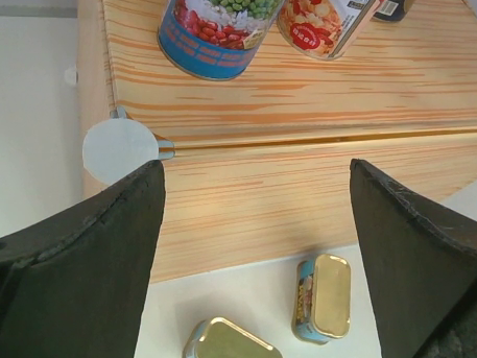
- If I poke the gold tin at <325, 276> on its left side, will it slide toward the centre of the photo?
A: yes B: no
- B
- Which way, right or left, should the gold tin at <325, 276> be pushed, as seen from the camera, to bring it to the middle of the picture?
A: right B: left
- B
